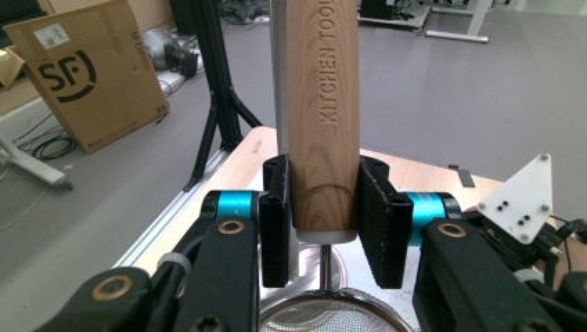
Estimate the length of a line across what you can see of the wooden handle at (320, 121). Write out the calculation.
True size: about 2.1 cm
Opposite edges: (288, 121), (357, 121)
Size in pixels = 357 - 288 = 69 px
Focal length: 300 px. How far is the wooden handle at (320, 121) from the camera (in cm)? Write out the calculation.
Depth = focal length * true size / size in pixels = 300 * 2.1 / 69 = 9.1 cm
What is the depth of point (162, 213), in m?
1.266
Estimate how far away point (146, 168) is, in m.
1.482
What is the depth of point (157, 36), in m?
2.083
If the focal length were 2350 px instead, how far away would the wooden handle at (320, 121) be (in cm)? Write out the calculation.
Depth = focal length * true size / size in pixels = 2350 * 2.1 / 69 = 71.5 cm
